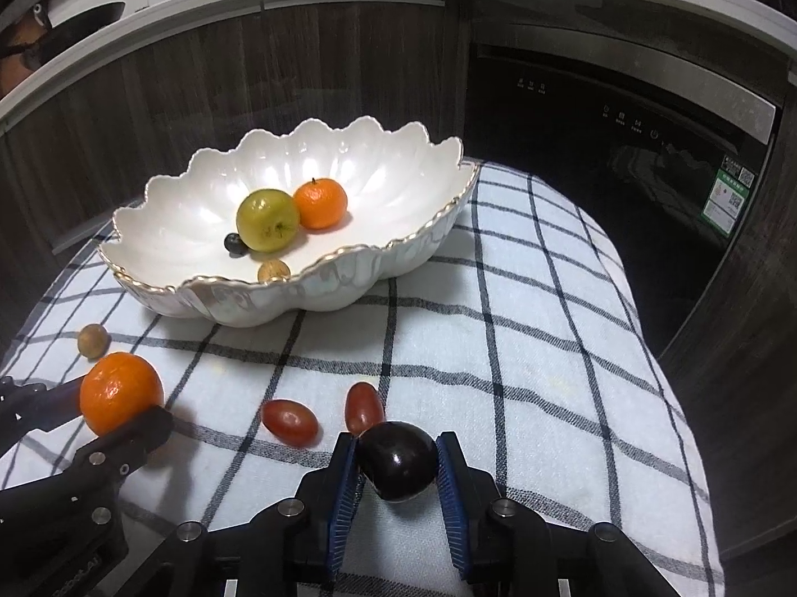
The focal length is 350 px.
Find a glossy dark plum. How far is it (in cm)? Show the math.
Location: (395, 455)
Opposite edges: (375, 424), (421, 490)
Size in pixels = sqrt((421 - 375)**2 + (490 - 424)**2) = 80 px
Real size ~ 2.7 cm
Distance = focal length * real size / size in pixels = 350 * 2.7 / 80 = 11.8 cm
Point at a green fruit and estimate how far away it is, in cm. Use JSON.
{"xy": [267, 219], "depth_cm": 21.7}
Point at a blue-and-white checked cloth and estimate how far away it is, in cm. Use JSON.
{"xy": [511, 343], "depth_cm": 19.0}
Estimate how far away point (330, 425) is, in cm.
16.1
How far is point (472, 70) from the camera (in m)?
0.520
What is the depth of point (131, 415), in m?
0.114
